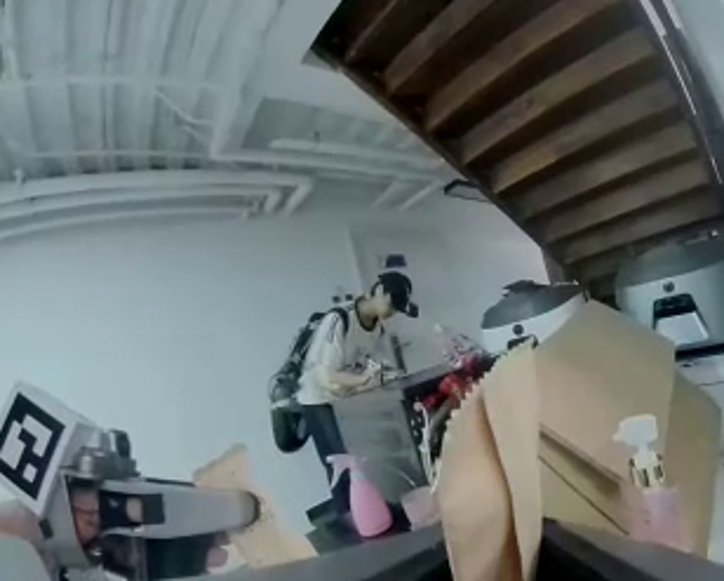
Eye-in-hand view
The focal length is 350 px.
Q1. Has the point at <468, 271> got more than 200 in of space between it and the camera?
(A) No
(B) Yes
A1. (A)

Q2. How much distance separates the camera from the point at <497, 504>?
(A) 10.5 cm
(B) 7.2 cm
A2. (B)

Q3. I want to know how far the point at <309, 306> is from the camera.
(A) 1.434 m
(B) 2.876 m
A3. (B)

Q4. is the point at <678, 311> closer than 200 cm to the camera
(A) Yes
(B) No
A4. (A)

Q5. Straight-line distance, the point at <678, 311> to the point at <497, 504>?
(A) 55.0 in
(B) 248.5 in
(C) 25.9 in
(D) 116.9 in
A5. (A)

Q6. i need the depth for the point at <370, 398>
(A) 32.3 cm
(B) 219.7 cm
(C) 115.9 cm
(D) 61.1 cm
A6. (C)

